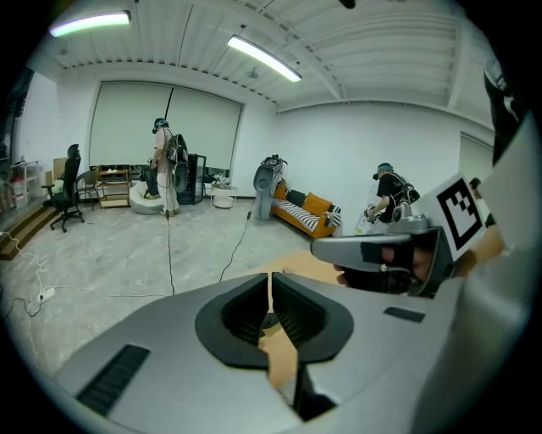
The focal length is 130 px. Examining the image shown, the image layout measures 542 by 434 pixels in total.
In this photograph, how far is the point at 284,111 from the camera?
3022mm

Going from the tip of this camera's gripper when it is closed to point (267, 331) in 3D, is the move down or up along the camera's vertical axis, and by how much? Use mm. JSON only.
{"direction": "down", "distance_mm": 409}

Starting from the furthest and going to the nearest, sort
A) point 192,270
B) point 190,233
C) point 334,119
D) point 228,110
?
point 228,110, point 334,119, point 190,233, point 192,270

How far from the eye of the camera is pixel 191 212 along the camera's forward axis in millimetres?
2153

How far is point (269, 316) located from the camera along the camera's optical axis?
16.95 inches

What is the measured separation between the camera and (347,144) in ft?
6.378

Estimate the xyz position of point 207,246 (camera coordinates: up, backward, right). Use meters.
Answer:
(-0.401, -1.440, -0.755)

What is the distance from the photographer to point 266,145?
3382mm

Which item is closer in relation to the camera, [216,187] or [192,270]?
[192,270]

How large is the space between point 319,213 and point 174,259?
227.3 centimetres

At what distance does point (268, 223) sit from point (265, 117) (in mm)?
2906

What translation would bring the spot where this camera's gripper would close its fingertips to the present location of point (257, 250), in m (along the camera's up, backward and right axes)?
(-0.422, -1.481, -0.164)

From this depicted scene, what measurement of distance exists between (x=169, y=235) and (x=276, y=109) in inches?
157.34

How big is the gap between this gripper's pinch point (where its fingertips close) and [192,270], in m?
1.296

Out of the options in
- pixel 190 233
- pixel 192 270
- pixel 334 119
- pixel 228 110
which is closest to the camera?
pixel 192 270

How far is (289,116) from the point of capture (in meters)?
2.912

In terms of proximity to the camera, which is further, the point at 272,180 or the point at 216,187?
the point at 216,187

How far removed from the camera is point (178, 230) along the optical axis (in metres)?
1.544

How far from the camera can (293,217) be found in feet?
7.198

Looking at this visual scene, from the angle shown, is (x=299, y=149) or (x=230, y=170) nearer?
(x=299, y=149)

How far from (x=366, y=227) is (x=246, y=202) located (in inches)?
109.88

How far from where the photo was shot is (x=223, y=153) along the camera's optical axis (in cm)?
301.6

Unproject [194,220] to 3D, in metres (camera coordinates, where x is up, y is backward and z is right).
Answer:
(-0.122, -1.906, -1.216)

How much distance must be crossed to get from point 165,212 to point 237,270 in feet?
5.380

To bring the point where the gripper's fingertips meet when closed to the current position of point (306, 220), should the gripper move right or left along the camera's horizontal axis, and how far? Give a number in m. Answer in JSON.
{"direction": "right", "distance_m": 0.601}

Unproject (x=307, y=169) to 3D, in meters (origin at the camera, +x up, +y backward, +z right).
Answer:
(0.946, -2.646, 0.840)

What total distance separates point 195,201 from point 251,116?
2542 millimetres
